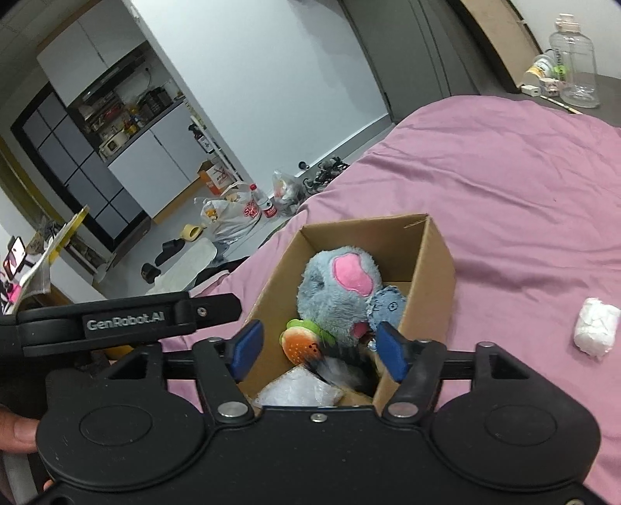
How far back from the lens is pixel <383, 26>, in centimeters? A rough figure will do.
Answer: Approx. 103 centimeters
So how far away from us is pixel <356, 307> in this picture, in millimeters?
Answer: Approx. 252 millimeters
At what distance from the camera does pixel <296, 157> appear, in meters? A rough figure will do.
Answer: Approx. 1.39 meters
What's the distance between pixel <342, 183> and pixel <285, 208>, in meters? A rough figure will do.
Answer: Approx. 0.86 meters
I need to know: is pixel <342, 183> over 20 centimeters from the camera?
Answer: Yes
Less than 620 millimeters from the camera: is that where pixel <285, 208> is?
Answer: No
